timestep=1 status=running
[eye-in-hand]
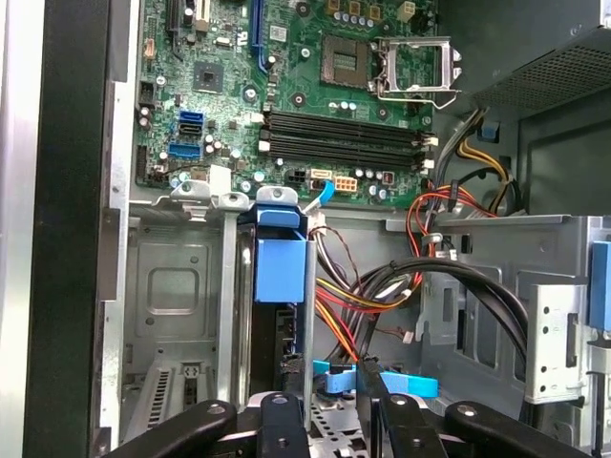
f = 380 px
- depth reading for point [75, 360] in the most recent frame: 124 mm.
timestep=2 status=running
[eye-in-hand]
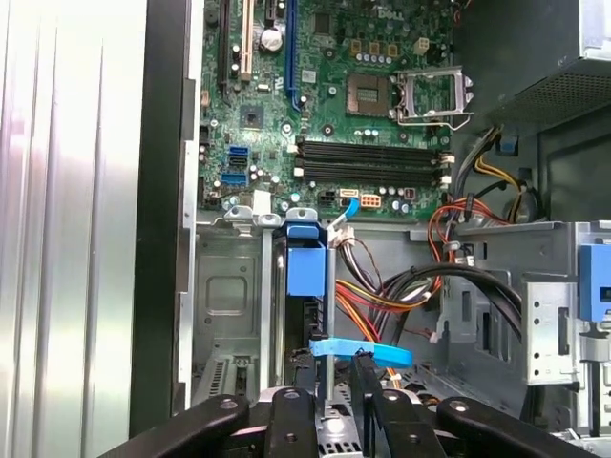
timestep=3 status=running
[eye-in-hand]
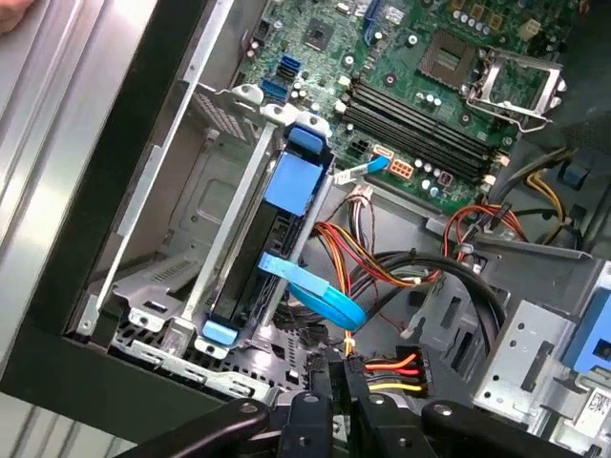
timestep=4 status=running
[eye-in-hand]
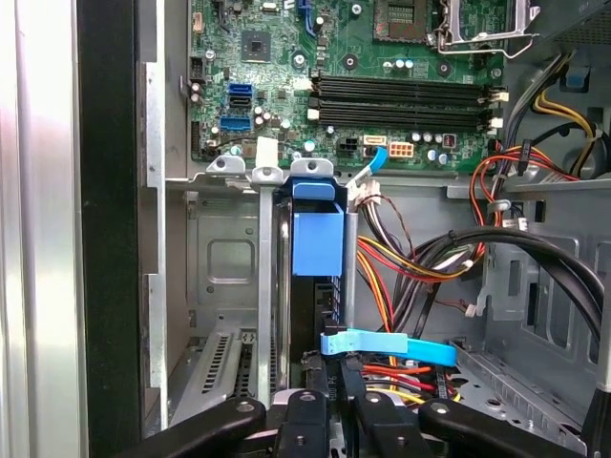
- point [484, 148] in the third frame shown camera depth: 331 mm.
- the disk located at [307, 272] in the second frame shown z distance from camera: 210 mm.
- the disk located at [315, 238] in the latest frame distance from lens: 157 mm.
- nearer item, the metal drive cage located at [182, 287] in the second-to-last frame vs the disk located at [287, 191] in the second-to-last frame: The disk.
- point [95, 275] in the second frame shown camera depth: 343 mm.
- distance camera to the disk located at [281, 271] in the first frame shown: 160 mm.
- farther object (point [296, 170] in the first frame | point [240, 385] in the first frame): Point [296, 170] in the first frame.
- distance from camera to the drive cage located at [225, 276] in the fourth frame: 312 mm.
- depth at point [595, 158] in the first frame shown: 304 mm.
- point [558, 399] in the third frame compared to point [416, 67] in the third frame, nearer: Point [558, 399] in the third frame.
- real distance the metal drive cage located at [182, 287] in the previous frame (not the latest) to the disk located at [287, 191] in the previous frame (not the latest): 113 mm.
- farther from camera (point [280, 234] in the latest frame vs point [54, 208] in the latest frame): Point [54, 208] in the latest frame.
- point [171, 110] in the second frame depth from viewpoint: 187 mm.
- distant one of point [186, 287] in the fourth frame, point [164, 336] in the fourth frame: Point [186, 287] in the fourth frame.
